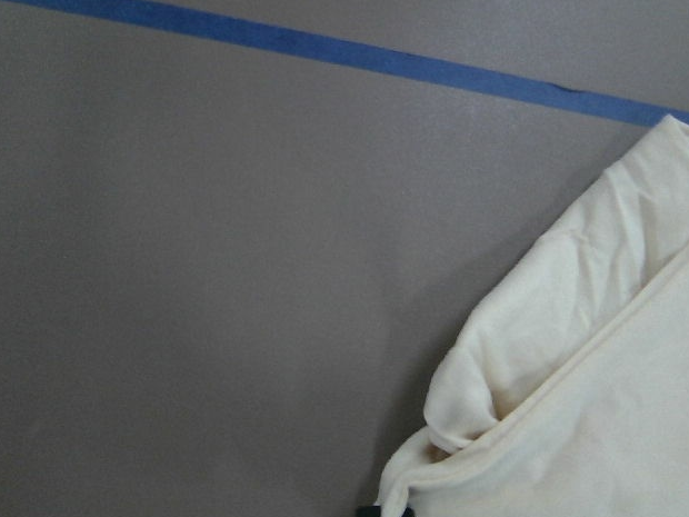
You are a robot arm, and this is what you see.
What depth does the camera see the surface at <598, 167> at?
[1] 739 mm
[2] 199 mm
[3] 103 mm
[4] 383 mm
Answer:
2
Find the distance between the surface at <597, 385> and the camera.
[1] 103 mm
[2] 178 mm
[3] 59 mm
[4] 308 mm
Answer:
2
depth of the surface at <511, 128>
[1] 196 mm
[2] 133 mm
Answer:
1
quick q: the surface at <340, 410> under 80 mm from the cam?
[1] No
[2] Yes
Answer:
1
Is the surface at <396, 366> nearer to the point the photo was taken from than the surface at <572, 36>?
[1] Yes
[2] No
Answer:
1
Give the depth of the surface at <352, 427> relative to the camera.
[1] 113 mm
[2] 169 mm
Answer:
2
